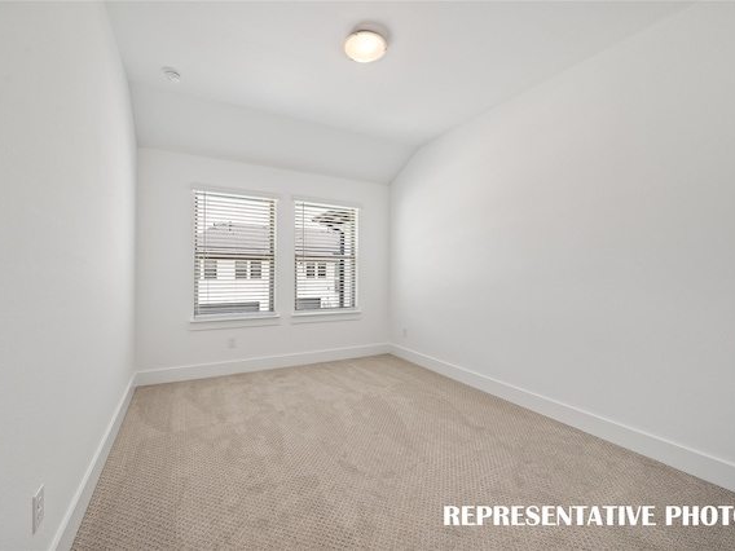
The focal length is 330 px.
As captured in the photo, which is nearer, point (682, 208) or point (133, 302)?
point (682, 208)

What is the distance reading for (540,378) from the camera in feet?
9.00

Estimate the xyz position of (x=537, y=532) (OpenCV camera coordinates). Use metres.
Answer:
(0.75, 1.15, 1.49)

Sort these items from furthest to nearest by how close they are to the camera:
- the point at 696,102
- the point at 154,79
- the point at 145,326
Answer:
the point at 145,326
the point at 154,79
the point at 696,102

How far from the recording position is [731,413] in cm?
184

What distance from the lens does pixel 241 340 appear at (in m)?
3.63

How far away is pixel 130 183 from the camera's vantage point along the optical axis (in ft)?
8.95

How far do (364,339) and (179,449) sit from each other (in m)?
2.67

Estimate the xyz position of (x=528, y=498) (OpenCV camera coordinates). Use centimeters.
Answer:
(81, 113, 169)

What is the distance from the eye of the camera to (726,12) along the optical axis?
184 cm

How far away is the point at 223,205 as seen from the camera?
3590 mm

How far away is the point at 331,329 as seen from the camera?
165 inches

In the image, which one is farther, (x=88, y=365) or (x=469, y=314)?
(x=469, y=314)

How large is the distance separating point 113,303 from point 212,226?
158 centimetres

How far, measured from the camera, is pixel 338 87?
2.76 metres

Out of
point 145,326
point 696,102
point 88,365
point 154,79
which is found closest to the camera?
point 88,365

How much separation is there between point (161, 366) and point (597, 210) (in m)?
4.08

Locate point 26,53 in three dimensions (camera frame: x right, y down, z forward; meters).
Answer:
(-1.08, -0.70, 0.99)

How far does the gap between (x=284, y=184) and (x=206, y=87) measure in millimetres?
1309

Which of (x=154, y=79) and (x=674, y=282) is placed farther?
(x=154, y=79)

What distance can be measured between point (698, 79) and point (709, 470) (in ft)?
7.25

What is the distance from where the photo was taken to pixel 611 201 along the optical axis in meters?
2.31

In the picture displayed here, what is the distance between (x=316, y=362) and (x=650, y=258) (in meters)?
3.31
